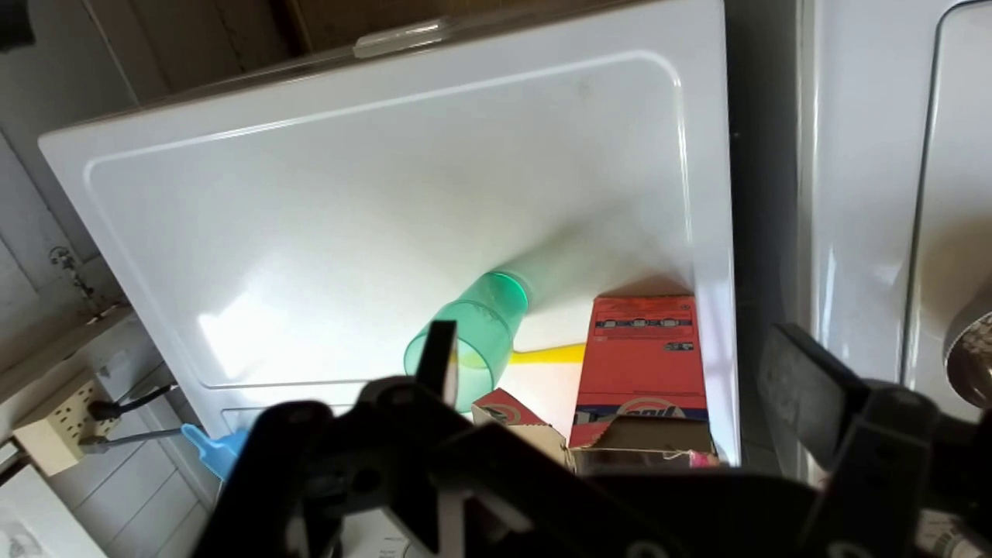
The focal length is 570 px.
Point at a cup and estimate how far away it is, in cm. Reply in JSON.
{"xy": [487, 311], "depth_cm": 53.4}
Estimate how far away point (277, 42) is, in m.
1.422
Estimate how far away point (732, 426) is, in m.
0.629
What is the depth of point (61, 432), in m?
0.742
